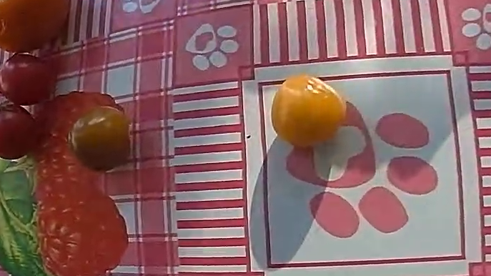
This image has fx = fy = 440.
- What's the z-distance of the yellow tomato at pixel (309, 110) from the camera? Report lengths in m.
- 0.126 m.
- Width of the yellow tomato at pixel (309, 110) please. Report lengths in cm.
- 2.2 cm.
